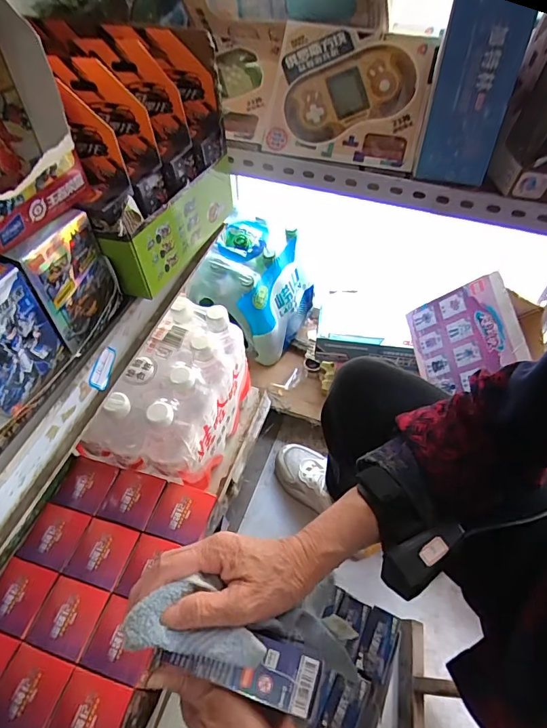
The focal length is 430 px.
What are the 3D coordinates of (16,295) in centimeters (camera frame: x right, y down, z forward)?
(-18.7, -5.0, 31.6)

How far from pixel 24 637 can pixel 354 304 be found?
2.573 ft

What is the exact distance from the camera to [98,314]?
0.406m

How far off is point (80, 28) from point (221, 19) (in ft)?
0.552

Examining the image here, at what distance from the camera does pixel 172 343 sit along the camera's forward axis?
0.612 metres

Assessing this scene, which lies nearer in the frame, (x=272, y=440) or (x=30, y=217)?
(x=30, y=217)

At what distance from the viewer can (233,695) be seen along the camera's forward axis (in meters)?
0.283

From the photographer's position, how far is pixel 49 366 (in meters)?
0.368

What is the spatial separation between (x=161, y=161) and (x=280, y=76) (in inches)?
7.32

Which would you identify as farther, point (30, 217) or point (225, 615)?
point (30, 217)

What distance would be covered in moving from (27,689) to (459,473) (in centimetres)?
48.8

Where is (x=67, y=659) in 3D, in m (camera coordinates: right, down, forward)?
(-0.223, 0.319, 0.468)

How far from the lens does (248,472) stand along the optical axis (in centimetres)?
85.3

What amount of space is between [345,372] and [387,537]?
7.11 inches

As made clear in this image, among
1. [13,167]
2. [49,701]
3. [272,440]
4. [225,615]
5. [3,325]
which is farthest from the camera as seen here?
[272,440]

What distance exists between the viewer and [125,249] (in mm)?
376

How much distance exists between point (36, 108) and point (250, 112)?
0.256 meters

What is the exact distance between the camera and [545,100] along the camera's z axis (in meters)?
0.417

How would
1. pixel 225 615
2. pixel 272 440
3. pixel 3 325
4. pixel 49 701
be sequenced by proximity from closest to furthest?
pixel 225 615, pixel 3 325, pixel 49 701, pixel 272 440

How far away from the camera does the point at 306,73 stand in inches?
19.03

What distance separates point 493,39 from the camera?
1.258 ft

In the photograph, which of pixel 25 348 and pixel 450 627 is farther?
pixel 450 627

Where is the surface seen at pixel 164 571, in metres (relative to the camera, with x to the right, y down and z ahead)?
(-0.074, 0.141, 0.295)
